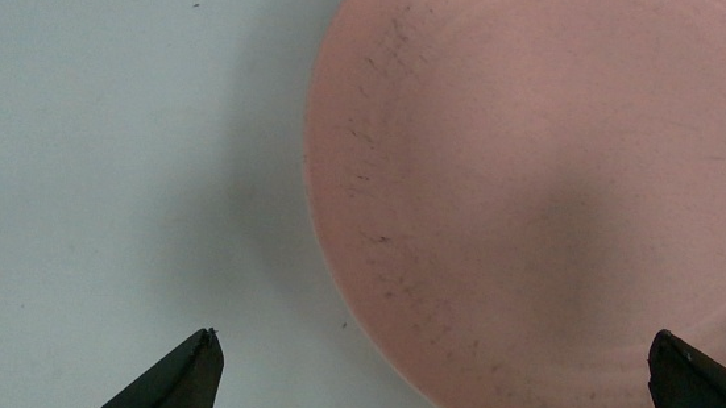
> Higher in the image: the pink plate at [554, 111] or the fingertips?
the pink plate at [554, 111]
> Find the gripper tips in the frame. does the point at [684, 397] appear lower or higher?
lower
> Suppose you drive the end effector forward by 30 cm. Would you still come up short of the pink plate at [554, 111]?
no
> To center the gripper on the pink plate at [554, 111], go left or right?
right
